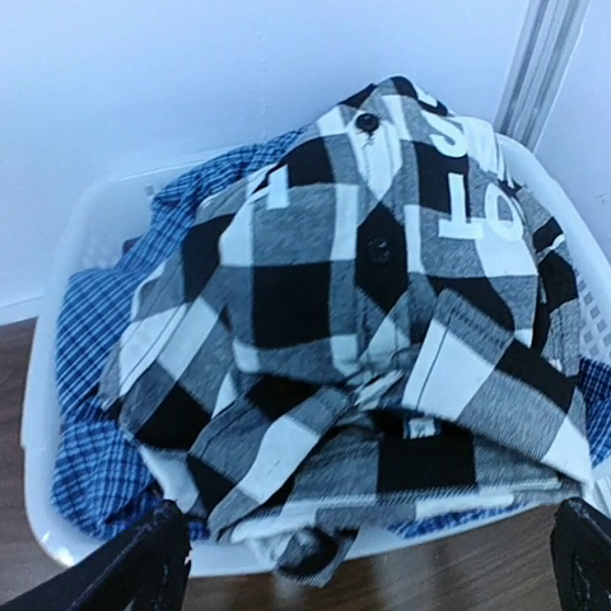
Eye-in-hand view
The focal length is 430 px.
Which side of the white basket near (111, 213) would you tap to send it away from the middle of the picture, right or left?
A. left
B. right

B. right

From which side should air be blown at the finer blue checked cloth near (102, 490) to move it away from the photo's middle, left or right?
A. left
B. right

B. right

